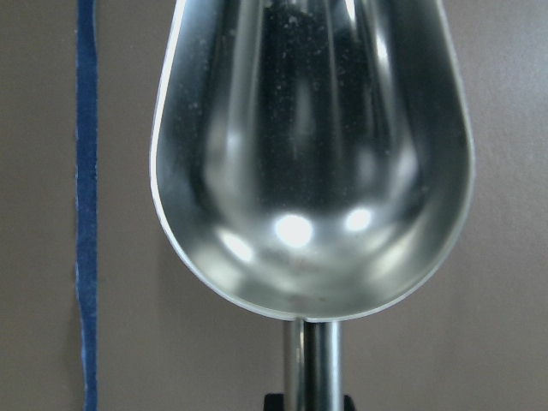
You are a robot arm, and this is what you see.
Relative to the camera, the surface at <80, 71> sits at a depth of 18.8 cm.
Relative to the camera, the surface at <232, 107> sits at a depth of 14.4 cm.
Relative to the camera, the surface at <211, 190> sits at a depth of 13.5 cm.
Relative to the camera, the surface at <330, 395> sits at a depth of 10.7 cm.
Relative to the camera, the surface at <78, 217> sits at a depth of 19.4 cm.
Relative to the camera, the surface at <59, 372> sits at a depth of 20.0 cm.
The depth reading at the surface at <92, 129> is 19.1 cm.
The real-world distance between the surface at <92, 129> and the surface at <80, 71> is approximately 2.8 cm.
